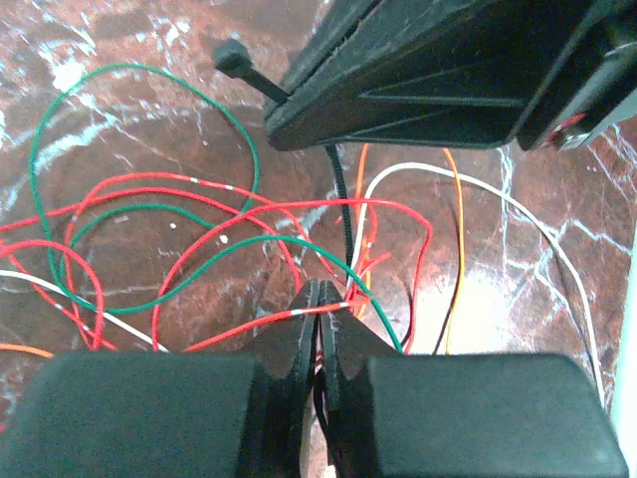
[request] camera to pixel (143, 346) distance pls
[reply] 16.3 centimeters
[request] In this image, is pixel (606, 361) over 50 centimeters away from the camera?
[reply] no
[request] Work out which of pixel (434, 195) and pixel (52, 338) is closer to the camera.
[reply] pixel (52, 338)
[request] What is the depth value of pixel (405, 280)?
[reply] 19.3 centimeters
